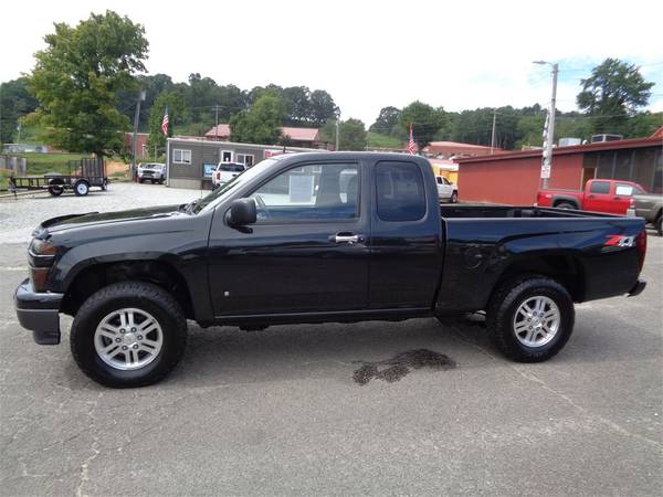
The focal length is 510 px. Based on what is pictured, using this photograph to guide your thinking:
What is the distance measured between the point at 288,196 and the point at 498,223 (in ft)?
6.15

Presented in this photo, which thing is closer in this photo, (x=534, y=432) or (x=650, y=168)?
(x=534, y=432)

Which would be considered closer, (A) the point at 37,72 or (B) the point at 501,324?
(B) the point at 501,324

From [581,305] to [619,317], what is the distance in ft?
1.90

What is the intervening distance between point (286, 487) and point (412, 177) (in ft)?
8.90

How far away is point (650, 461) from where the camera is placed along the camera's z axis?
308 centimetres

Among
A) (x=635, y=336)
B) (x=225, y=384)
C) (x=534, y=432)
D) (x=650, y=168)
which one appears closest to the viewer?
(x=534, y=432)

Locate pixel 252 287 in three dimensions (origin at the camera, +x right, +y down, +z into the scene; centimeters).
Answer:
(-63, 31, 402)

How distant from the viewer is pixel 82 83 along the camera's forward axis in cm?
3538

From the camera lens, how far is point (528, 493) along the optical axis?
2736mm

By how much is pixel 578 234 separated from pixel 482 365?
150cm

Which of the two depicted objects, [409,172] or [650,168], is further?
[650,168]

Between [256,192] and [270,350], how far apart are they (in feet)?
5.13

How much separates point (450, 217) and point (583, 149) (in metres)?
23.8

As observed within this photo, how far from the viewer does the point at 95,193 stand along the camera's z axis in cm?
2605

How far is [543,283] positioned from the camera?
15.0ft

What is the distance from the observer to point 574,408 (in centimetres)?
376

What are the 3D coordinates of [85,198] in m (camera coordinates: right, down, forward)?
(-11.02, -2.25, 22.69)

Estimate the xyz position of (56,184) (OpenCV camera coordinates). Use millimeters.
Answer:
(-12684, -2935, 23375)

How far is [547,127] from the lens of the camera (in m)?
24.3

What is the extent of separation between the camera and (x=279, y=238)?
400 cm

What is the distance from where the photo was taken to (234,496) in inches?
104

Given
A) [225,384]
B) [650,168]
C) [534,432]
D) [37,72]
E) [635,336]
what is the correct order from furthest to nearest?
[37,72], [650,168], [635,336], [225,384], [534,432]
